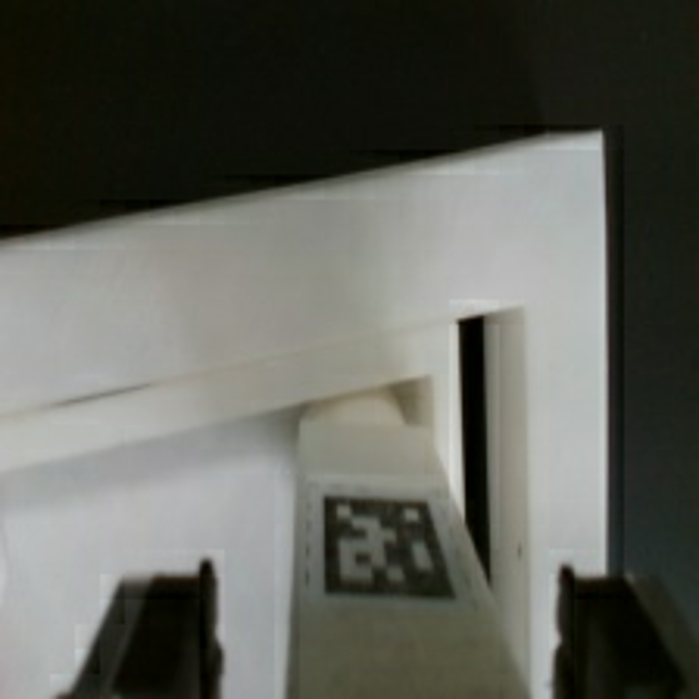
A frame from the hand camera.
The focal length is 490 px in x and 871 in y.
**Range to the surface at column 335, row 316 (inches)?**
Looks like 4.3 in.

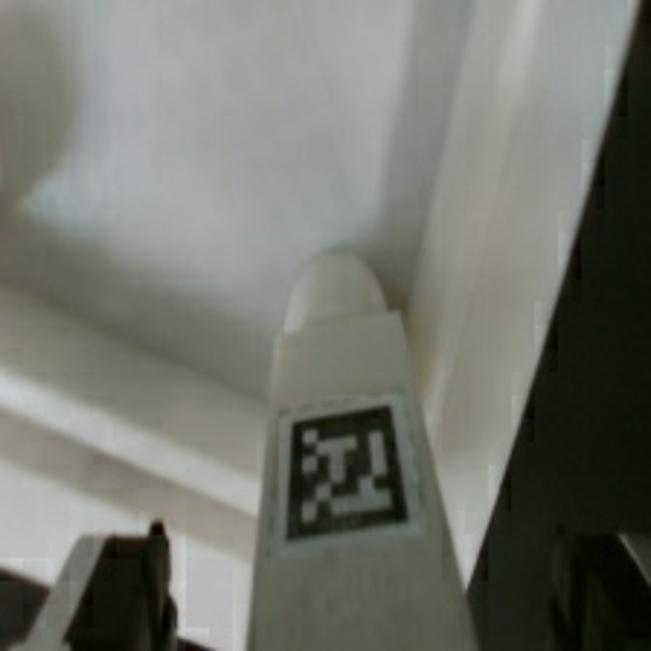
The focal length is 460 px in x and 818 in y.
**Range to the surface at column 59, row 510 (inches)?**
Looks like 4.7 in.

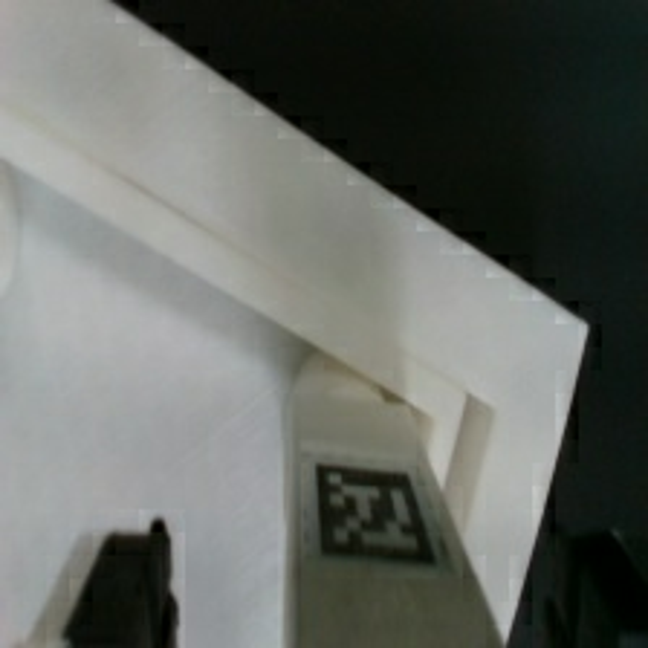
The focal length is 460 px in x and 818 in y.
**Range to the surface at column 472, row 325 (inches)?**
Looks like 4.6 in.

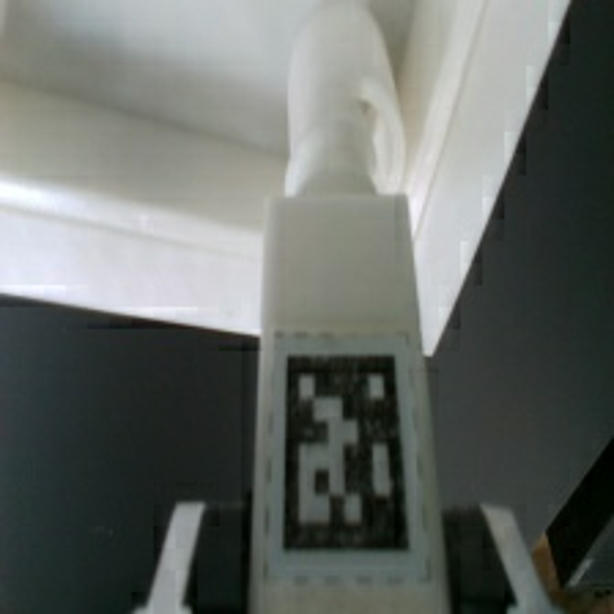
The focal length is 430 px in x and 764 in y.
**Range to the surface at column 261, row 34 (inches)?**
Looks like 5.1 in.

